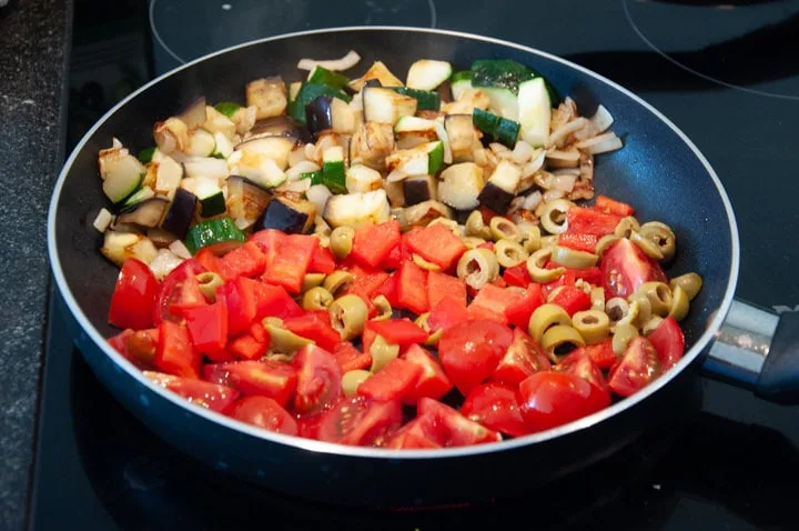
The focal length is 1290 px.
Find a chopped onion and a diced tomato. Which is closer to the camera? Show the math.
Chopped onion: pixel (331, 62), depth ≈ 65.2 cm
Diced tomato: pixel (558, 399), depth ≈ 48.2 cm
Comparison: 48.2 < 65.2
Answer: diced tomato
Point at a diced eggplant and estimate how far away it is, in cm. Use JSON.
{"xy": [356, 209], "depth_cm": 58.3}
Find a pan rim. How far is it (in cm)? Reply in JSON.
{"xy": [397, 453], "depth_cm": 44.1}
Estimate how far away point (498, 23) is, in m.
0.702
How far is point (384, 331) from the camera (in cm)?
52.8
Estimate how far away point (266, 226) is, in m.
0.573
